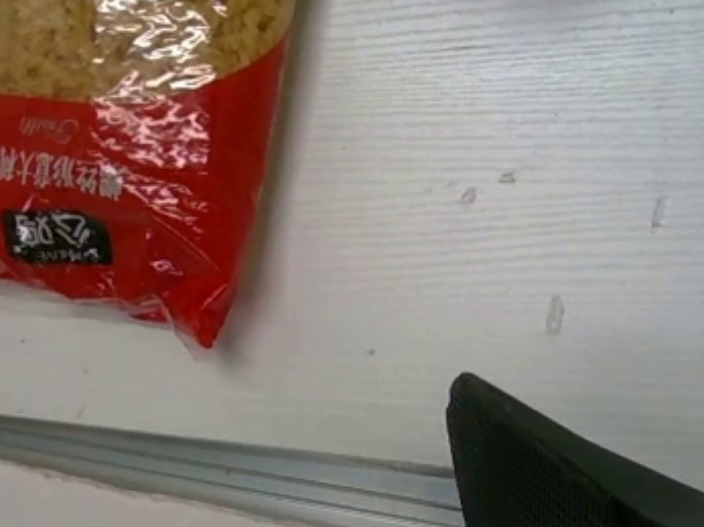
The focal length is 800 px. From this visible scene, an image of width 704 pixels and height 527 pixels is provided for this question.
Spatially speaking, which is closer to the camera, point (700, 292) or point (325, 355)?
point (700, 292)

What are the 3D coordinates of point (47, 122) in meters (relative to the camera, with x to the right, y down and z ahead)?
(-0.119, -0.056, 0.302)

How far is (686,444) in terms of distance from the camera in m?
0.27

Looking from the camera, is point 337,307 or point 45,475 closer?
point 337,307

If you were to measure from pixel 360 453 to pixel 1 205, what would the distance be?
0.583ft

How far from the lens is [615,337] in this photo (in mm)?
282

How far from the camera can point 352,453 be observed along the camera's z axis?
30.8 centimetres

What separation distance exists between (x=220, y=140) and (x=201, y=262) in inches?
1.80

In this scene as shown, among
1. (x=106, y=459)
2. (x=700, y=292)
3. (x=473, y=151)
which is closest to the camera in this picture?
(x=700, y=292)

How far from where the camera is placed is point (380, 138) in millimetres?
312

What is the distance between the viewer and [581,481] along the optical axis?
9.7cm

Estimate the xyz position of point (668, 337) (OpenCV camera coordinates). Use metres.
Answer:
(0.104, 0.025, 0.277)

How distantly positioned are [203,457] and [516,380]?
131mm

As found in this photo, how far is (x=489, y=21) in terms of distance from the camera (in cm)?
30.2

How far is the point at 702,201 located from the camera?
27.7 cm

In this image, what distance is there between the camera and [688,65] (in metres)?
0.28

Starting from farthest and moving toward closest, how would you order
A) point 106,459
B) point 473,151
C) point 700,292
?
point 106,459 → point 473,151 → point 700,292

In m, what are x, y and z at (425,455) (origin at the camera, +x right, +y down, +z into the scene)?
(0.027, 0.072, 0.299)

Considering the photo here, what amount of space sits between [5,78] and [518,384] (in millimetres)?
238

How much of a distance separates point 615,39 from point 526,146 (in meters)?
0.04

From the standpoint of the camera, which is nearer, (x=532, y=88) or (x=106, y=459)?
(x=532, y=88)

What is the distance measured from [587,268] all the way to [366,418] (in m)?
0.10

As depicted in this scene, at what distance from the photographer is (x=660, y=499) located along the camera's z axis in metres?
0.09
